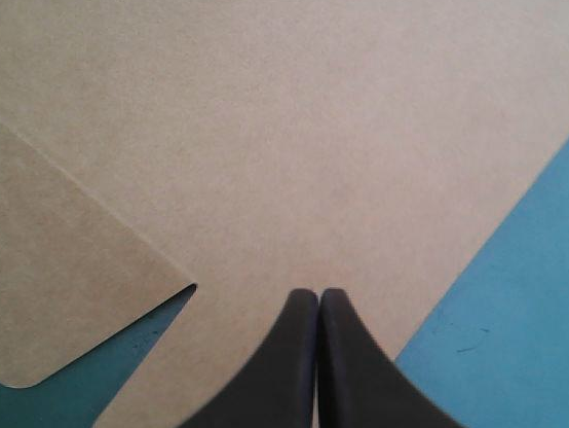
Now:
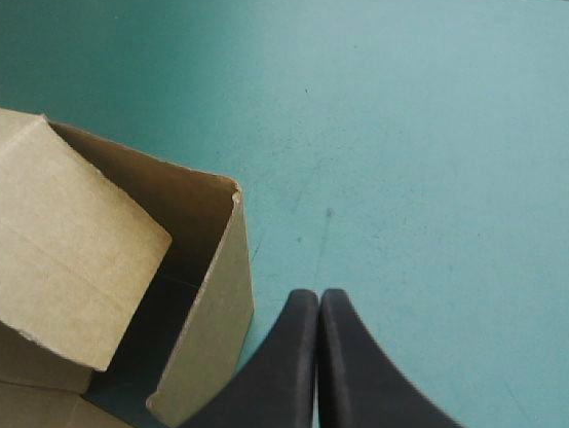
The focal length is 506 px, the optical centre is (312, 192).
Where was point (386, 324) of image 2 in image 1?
[469, 117]
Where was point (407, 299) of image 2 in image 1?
[501, 90]
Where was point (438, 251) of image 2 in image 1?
[553, 33]
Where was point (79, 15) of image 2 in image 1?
out of view
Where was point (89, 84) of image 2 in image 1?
out of view
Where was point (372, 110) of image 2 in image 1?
out of view
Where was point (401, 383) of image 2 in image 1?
on the gripper
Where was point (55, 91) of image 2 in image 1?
out of view
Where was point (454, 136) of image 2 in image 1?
out of view
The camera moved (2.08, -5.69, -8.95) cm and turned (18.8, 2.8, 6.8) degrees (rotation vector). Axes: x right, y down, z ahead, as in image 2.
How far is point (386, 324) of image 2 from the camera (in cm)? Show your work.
Same point in image 1: (469, 117)
Lens distortion: small
Without the rotation = (469, 117) rotated by (-18.8, -2.8, -6.8) degrees = (442, 268)
Shift in x = 442 - 386 = 56 px
Pixels from centre = 442 - 312 = 130 px
Depth = (focal length * move right - pixels from centre * move ahead) / shift = (506 * 2.08 - 130 * (-8.95)) / 56 = (1052.48 - (-1163.5)) / 56 = 2215.98 / 56 = 39.6 cm
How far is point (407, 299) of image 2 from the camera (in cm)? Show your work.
Same point in image 1: (501, 90)
Lens distortion: small
Without the rotation = (501, 90) rotated by (-18.8, -2.8, -6.8) degrees = (467, 238)
Shift in y = 238 - 299 = -61 px
Pixels from centre = 238 - 192 = 46 px
Depth = (focal length * move down - pixels from centre * move ahead) / shift = (506 * (-5.69) - 46 * (-8.95)) / (-61) = (-2879.14 - (-411.7)) / (-61) = -2467.44 / (-61) = 40.4 cm
